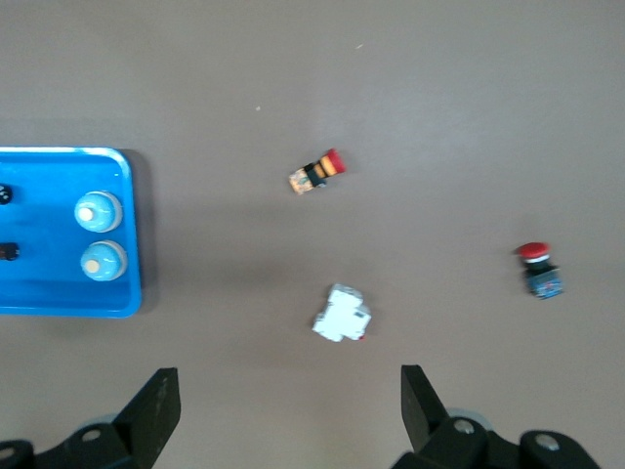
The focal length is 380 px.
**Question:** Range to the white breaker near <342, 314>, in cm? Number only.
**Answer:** 56.4

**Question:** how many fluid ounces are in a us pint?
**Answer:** there are 16 fluid ounces in a us pint.

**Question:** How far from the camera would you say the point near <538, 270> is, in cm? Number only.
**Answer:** 54.6

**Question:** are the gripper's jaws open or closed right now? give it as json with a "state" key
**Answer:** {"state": "open"}

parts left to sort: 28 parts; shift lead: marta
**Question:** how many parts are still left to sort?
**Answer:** 28 parts

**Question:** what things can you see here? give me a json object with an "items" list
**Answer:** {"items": ["blue tray", "two round light blue objects", "two small black objects", "white blocky part", "small part with a red end and an orange band", "small part with a red cap and blue base", "black gripper jaws"]}

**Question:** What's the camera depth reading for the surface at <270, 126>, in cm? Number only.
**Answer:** 55.3

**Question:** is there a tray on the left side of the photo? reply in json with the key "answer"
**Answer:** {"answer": "yes"}

